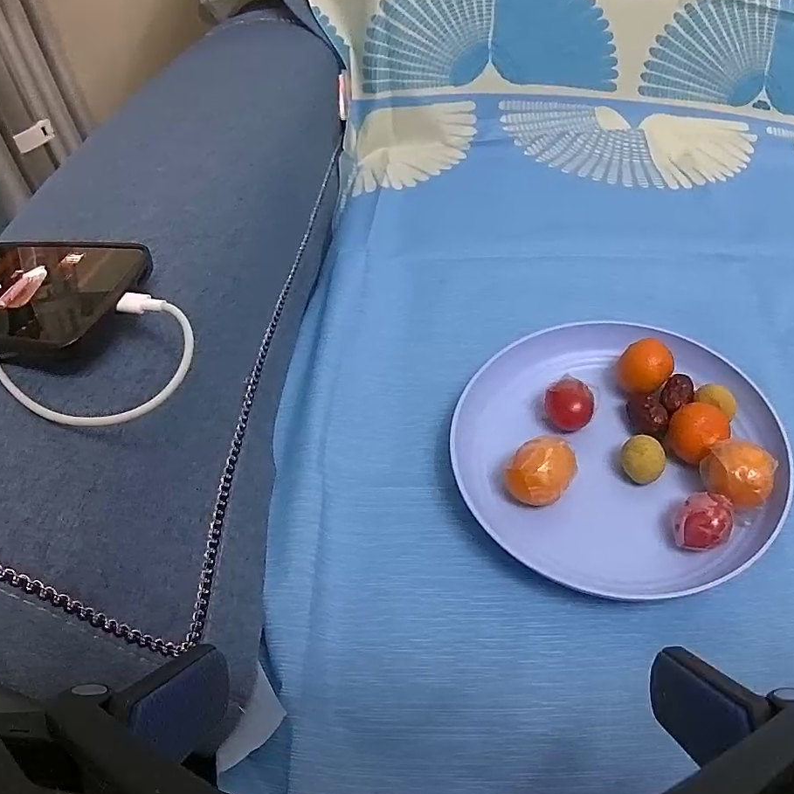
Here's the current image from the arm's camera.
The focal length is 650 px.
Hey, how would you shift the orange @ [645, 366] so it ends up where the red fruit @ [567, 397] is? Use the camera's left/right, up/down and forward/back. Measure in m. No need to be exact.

0.05 left, 0.02 down, 0.00 back

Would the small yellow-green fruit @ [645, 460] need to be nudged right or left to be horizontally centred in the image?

left

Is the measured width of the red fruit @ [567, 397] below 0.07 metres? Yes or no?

yes

